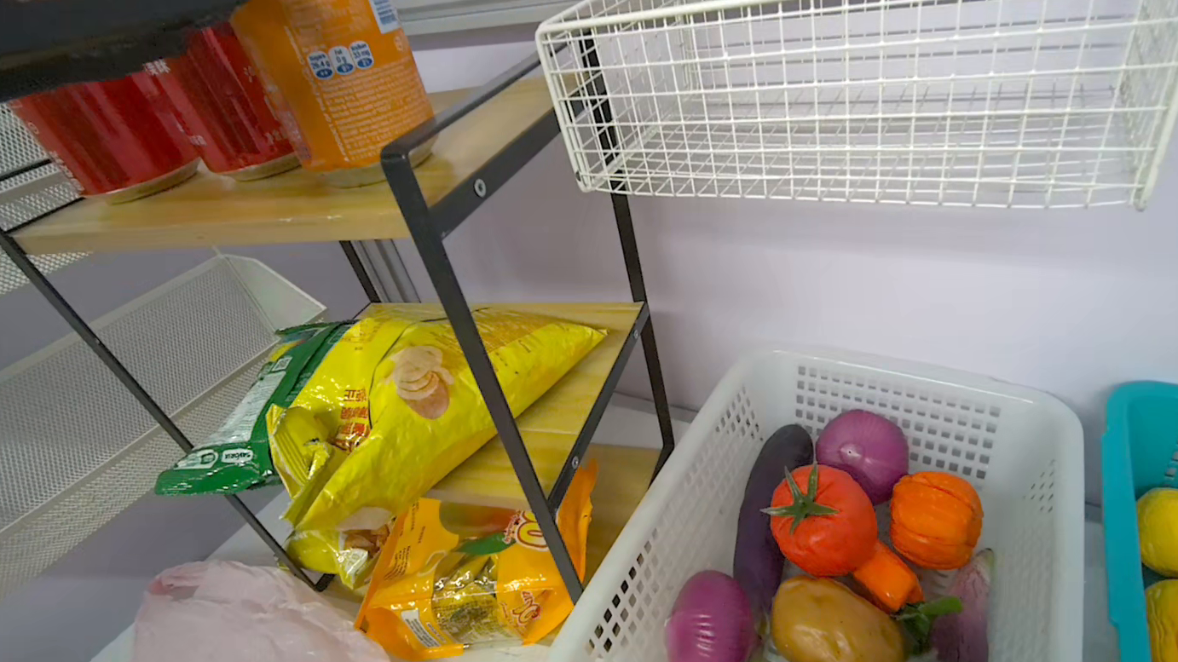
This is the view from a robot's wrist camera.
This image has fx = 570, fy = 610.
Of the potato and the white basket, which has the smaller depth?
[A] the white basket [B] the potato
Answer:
B
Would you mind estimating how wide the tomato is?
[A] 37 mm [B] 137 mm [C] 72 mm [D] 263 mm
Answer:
C
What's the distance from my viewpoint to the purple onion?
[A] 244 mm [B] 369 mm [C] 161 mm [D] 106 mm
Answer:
B
